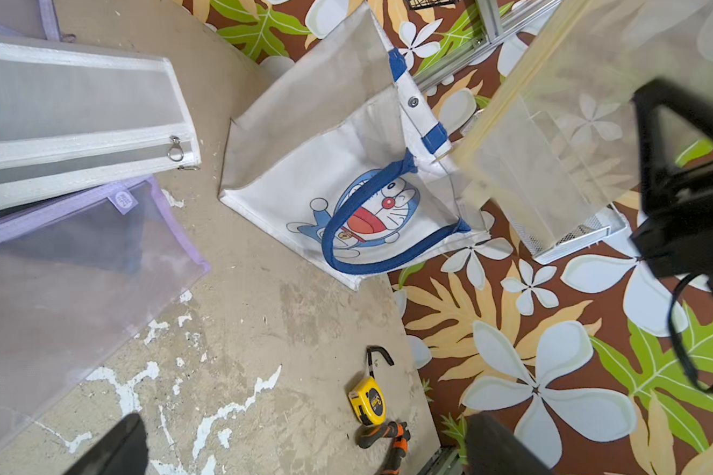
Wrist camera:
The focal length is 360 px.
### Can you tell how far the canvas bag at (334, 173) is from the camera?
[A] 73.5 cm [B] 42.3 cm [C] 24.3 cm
B

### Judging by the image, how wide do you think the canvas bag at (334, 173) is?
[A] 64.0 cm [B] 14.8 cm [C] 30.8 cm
C

